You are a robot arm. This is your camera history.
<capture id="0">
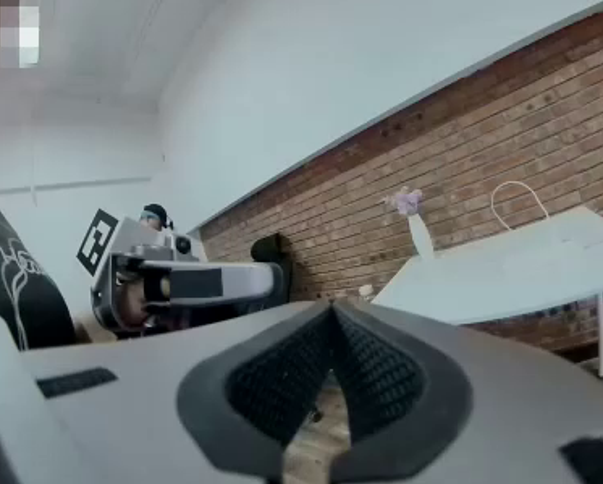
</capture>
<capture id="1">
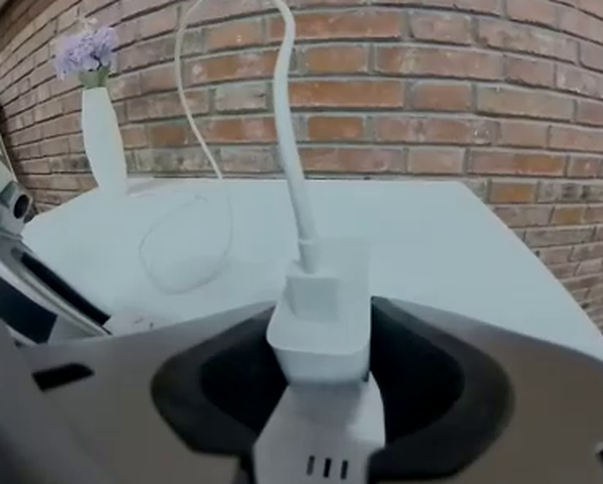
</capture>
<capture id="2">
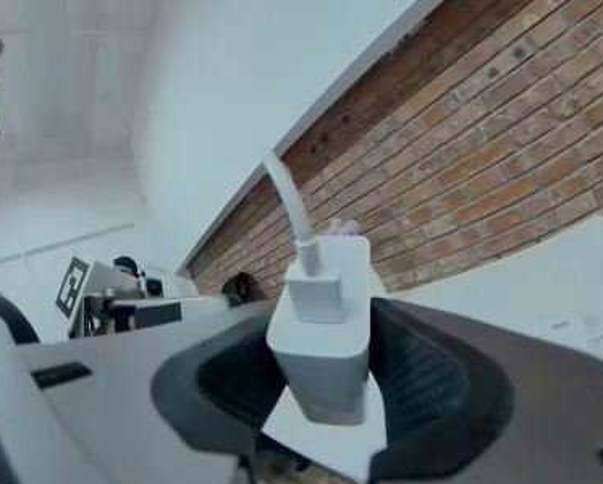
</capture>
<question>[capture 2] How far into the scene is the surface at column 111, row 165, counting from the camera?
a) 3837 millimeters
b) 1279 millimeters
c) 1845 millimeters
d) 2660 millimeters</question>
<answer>d)</answer>
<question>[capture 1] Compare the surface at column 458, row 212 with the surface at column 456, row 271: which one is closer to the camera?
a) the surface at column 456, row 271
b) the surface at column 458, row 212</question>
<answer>a)</answer>
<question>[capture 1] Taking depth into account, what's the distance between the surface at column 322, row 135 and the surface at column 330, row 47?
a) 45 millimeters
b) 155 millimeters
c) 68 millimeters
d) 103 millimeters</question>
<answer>b)</answer>
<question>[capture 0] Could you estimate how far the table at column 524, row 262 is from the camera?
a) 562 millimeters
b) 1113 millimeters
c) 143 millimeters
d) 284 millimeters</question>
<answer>a)</answer>
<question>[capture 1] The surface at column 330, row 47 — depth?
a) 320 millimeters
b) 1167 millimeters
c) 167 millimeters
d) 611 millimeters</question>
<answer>a)</answer>
